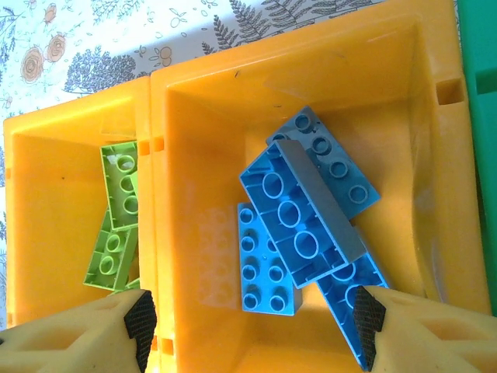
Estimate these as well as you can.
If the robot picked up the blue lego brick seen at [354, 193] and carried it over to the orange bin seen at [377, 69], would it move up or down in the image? Up.
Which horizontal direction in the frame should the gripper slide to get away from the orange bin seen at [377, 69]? Left.
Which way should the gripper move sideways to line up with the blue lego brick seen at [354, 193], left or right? Right.
